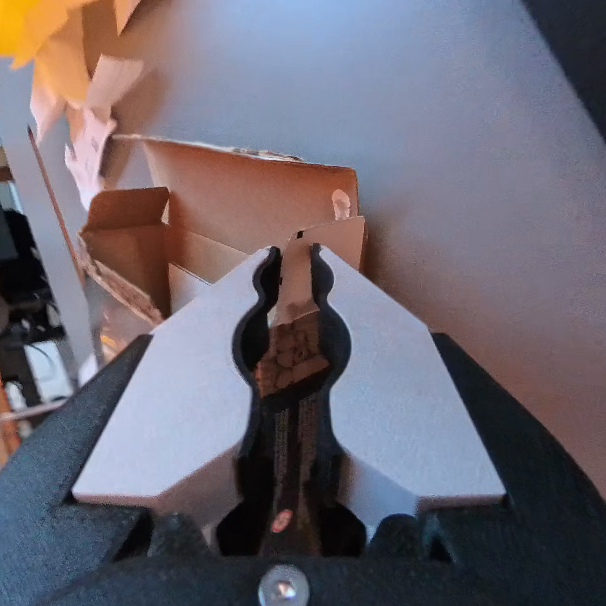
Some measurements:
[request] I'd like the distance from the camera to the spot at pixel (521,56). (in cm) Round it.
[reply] Roughly 12 centimeters.
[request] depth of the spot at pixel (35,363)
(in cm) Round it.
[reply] Roughly 178 centimeters.
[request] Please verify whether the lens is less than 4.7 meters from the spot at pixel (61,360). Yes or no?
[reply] Yes.
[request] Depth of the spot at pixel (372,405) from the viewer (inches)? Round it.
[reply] Roughly 3 inches.
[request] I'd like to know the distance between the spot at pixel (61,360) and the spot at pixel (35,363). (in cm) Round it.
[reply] Roughly 23 centimeters.
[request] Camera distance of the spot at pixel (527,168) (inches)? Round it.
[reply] Roughly 5 inches.
